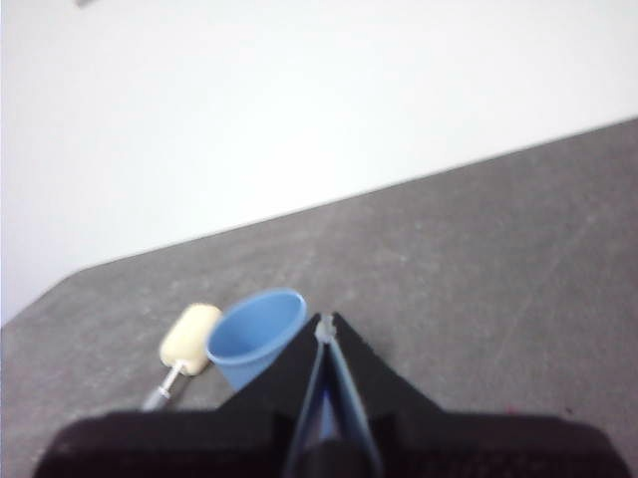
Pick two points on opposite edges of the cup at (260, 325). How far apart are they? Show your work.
True size ≈ 7.9 cm
Edges: (216, 365), (298, 293)
Size in pixels = √((298 − 216)² + (365 − 293)²) = 109 px
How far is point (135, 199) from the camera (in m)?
0.920
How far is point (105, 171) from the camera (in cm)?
90.1
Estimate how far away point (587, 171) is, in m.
0.584
